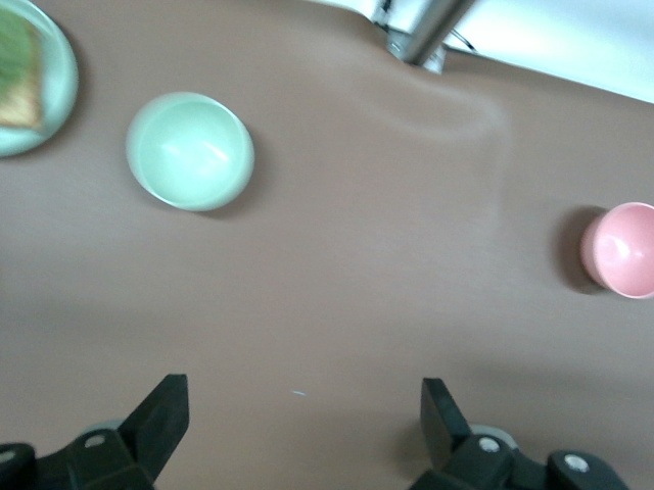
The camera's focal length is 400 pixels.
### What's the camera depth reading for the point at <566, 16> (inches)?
~21.6 inches

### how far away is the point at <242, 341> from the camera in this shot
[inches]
~20.6 inches

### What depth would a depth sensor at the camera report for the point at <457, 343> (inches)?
~22.3 inches

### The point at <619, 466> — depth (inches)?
~23.6 inches

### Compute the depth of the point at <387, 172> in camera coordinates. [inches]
~21.9 inches

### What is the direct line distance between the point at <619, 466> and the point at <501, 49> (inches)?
~25.6 inches

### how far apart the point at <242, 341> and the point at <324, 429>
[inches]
~6.5 inches

